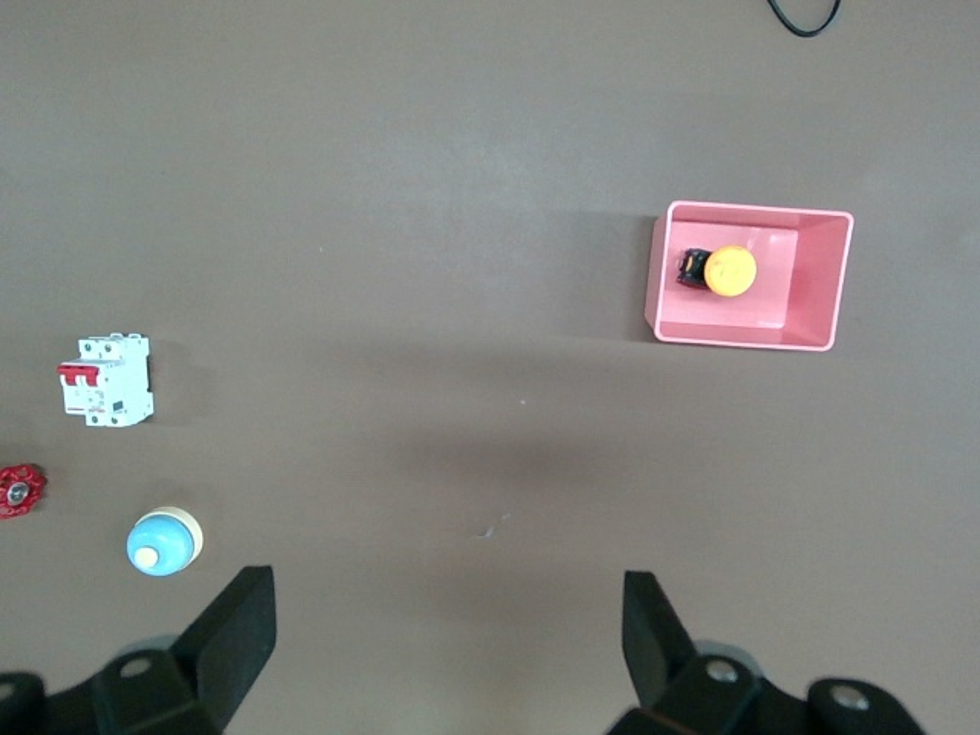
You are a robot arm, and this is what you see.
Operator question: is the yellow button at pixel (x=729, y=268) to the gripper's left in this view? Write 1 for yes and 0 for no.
0

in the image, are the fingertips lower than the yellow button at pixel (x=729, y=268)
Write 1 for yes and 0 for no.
1

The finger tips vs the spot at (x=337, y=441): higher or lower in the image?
lower

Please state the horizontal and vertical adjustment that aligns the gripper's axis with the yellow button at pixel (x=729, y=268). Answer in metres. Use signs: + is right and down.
(0.193, -0.103)

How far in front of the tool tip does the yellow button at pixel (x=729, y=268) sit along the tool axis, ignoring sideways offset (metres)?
0.297

